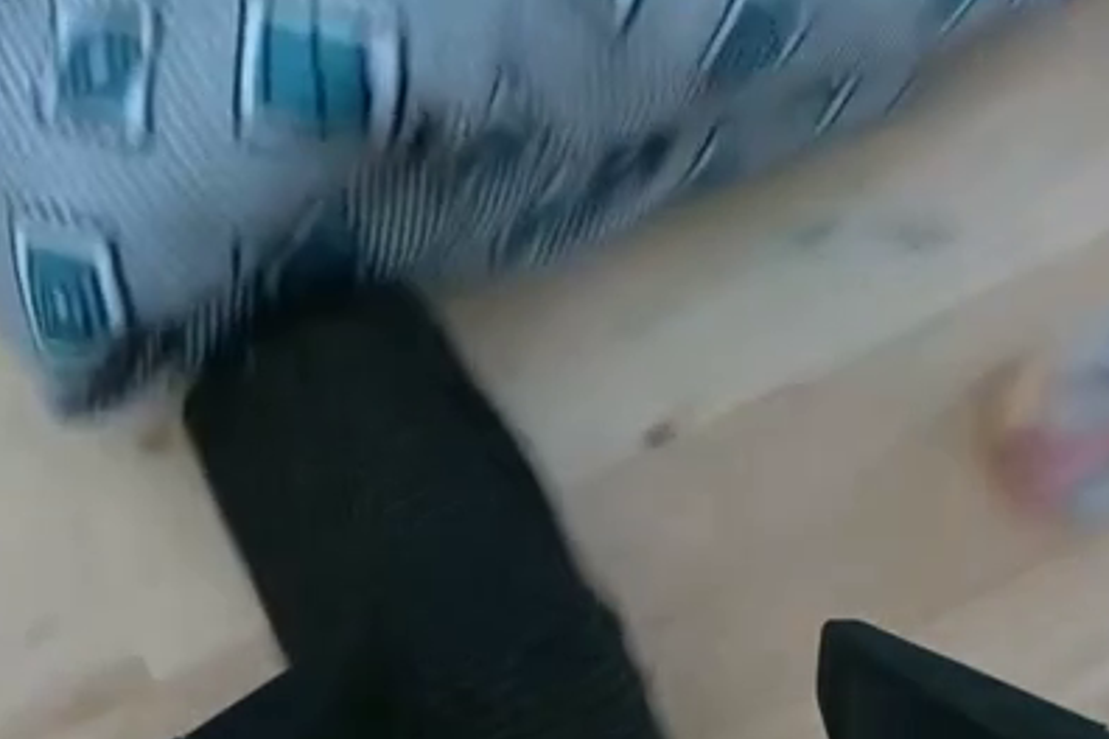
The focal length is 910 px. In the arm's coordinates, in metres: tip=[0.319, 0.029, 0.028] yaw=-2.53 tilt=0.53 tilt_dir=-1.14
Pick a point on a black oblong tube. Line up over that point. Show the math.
Black oblong tube: at (466, 712)
Going straight down, the gripper lands at: (594, 652)
Offset right in the picture ≈ -0.017 m
Offset up in the picture ≈ -0.008 m
Picture right, in the arm's axes = (cos(yaw), sin(yaw)) = (cos(-2.53), sin(-2.53)) = (-0.819, -0.574)
Picture up, in the arm's axes = (-sin(yaw), cos(yaw)) = (0.574, -0.819)
Move = offset right · picture right + offset up · picture up = -0.017 · (-0.819, -0.574) + (-0.008) · (0.574, -0.819) = (0.009, 0.016) m
New position = tip + move = (0.319, 0.029) + (0.009, 0.016) = (0.328, 0.045) m
Length of the move = √(0.009² + 0.016²) = 0.018 m
Lined up already (within 0.02 m)? 0.018 < 0.02, so yes
